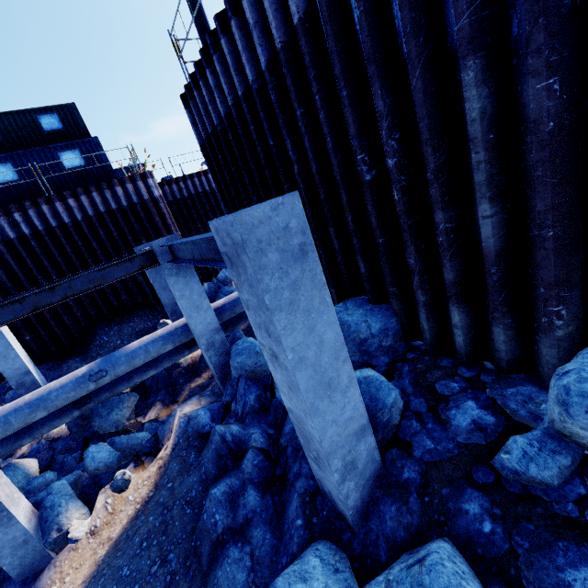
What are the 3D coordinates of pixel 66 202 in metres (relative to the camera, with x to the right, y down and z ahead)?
(-10.13, -4.07, 13.10)

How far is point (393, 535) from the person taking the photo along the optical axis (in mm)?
3008

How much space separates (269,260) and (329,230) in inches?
123

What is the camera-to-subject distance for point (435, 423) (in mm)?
3473

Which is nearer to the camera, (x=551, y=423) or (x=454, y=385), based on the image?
(x=551, y=423)

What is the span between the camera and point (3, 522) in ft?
18.2

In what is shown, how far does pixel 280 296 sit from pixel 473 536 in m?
2.74

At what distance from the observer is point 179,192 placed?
19.2 metres

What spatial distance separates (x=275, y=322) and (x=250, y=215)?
2.81ft

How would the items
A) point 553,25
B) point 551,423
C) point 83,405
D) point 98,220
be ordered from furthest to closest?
point 98,220
point 83,405
point 551,423
point 553,25

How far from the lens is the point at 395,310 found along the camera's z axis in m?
4.75

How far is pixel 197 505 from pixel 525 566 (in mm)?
4328

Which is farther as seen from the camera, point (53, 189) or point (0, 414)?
point (53, 189)

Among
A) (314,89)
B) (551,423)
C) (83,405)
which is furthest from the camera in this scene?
(83,405)

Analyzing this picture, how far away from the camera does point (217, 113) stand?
669 centimetres

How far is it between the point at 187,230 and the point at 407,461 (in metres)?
19.5

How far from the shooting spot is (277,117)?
5.21m

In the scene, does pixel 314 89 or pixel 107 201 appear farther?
pixel 107 201

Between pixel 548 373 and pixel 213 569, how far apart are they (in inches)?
190

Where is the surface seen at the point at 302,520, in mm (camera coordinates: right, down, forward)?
(108, 2789, 3621)

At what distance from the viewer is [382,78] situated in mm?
3320

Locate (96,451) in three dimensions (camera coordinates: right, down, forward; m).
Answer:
(-4.92, 3.91, 7.30)

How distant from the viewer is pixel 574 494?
242 centimetres
